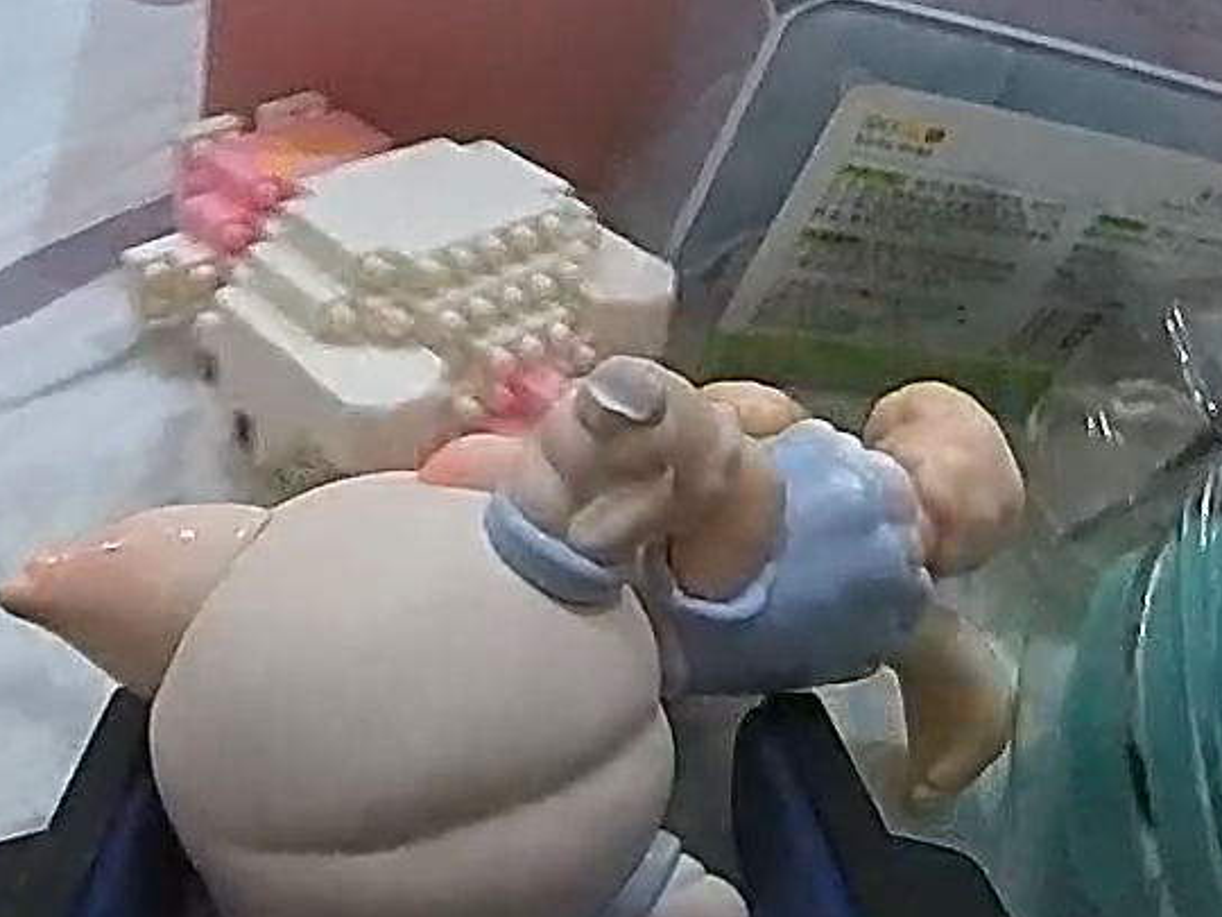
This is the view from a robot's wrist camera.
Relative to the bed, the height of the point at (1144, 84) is 5.1 cm.
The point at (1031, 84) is 4.8 cm above the bed.
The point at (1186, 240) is 3.2 cm above the bed.
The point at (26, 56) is 0.0 cm above the bed.
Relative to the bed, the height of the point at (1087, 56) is 5.2 cm.
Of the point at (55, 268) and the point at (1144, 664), the point at (55, 268) is lower.
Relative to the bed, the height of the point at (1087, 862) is 2.1 cm.
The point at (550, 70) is 1.7 cm above the bed.
